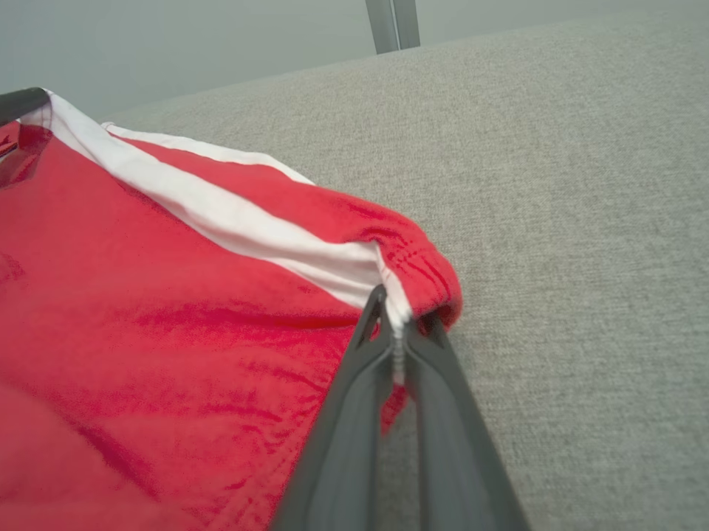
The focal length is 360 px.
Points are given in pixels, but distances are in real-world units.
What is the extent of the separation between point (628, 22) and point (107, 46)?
759mm

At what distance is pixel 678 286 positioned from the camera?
0.109m

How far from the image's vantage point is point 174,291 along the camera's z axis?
14.2 centimetres

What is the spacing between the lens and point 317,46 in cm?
59.7

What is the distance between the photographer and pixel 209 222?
0.539 ft

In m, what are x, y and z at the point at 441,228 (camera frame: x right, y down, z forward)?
(0.036, -0.015, 0.147)

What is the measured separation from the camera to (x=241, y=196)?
16.6cm

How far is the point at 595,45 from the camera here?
0.747ft

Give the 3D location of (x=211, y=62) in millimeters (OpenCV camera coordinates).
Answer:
(-244, -350, 635)

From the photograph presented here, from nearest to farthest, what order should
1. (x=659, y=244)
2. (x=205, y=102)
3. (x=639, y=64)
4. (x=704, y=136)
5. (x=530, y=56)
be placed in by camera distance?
(x=659, y=244) < (x=704, y=136) < (x=639, y=64) < (x=530, y=56) < (x=205, y=102)

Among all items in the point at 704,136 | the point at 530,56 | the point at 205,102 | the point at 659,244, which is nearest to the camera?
the point at 659,244

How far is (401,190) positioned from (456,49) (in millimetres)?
183

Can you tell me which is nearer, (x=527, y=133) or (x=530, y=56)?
(x=527, y=133)

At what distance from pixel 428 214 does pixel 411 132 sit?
0.068 m

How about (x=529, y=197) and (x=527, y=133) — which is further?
(x=527, y=133)

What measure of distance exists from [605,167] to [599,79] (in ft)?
0.284

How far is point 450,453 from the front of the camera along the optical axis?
0.188 feet

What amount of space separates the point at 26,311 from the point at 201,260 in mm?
74

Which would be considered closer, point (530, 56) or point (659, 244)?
point (659, 244)

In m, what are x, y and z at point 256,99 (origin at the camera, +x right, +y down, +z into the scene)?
(-0.077, -0.132, 0.292)

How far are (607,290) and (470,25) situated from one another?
59.1 cm

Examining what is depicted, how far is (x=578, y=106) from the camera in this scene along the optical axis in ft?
0.592

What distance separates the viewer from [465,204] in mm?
152
